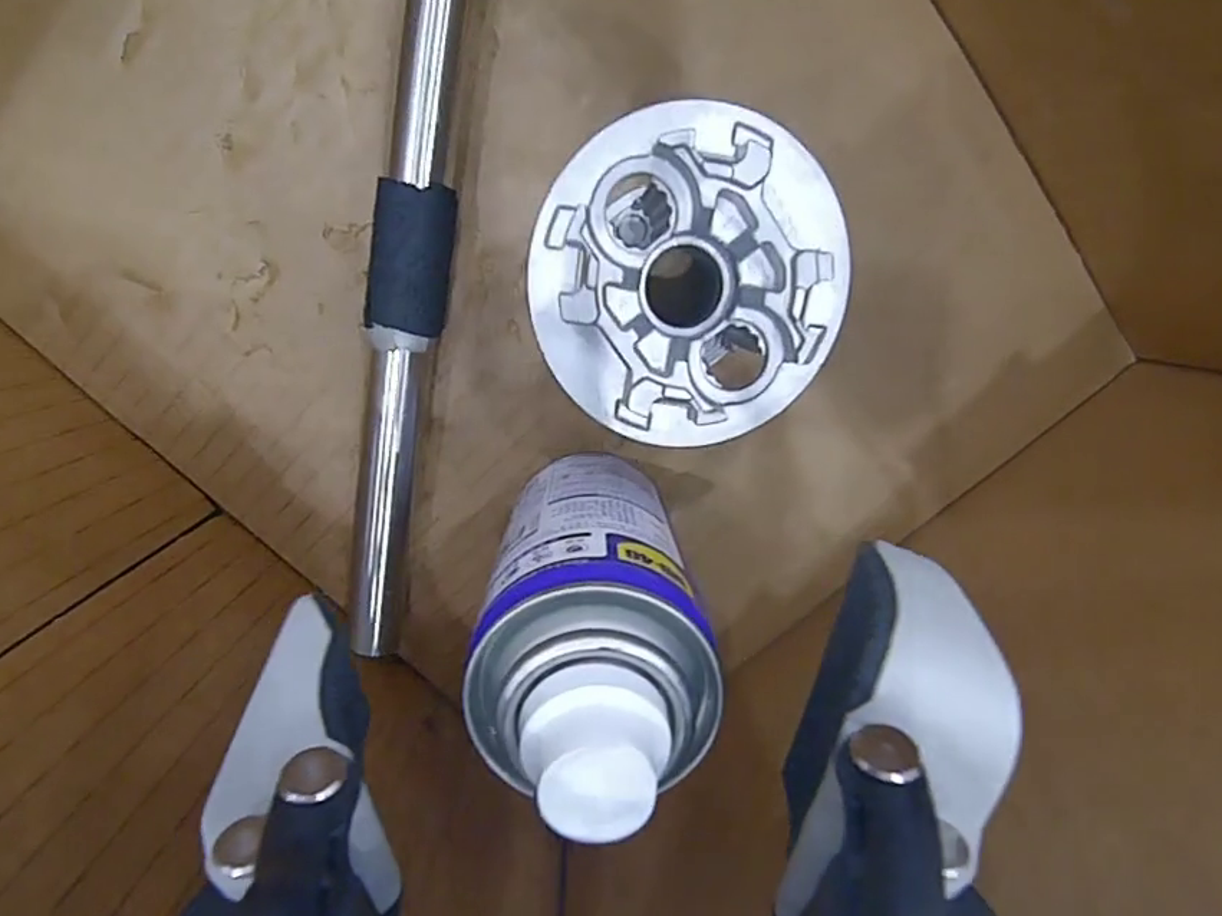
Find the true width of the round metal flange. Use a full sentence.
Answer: Measured across, the round metal flange comes to 3.6 inches.
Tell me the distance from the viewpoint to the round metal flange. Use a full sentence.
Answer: The camera is separated from the round metal flange by 7.6 inches.
